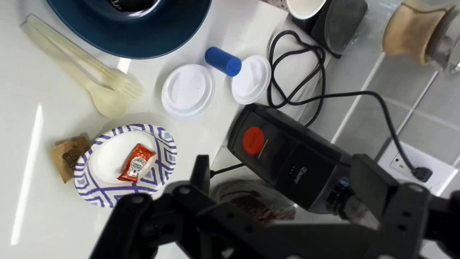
the blue cylinder width: 3 centimeters.
depth reading for the patterned bowl at pixel column 101, row 191: 41 centimeters.
